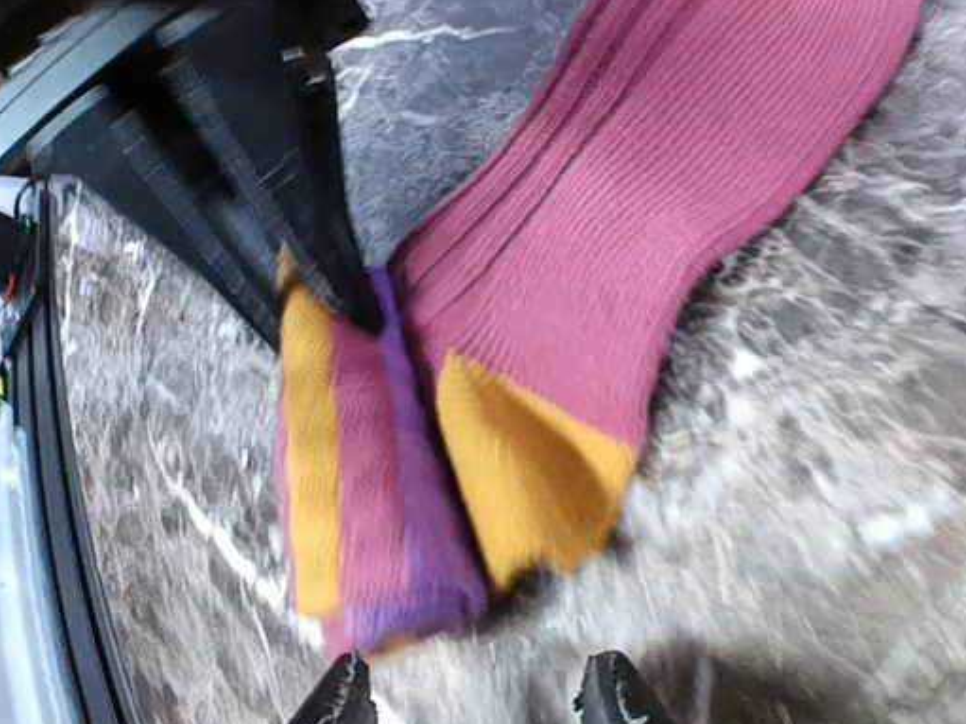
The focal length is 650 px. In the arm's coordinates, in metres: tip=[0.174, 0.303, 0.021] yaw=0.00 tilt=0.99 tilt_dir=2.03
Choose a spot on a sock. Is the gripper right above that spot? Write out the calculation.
Sock: at (384, 562)
Spot straight below the gripper: (535, 675)
Error right in the image ≈ -0.011 m
Error up in the image ≈ 0.020 m
Image right, in the arm's axes = (cos(yaw), sin(yaw)) = (cos(0.00), sin(0.00)) = (1.000, 0.000)
Image up, in the arm's axes = (-sin(yaw), cos(yaw)) = (0.000, 1.000)
Move = error right × image right + error up × image up = -0.011 × (1.000, 0.000) + 0.020 × (0.000, 1.000) = (-0.011, 0.020) m
Target = tip + move = (0.174, 0.303) + (-0.011, 0.020) = (0.163, 0.323) m
Distance to move = √((-0.011)² + 0.020²) = 0.023 m
Lined up (within 0.02 m)? 0.023 ≥ 0.02, so no
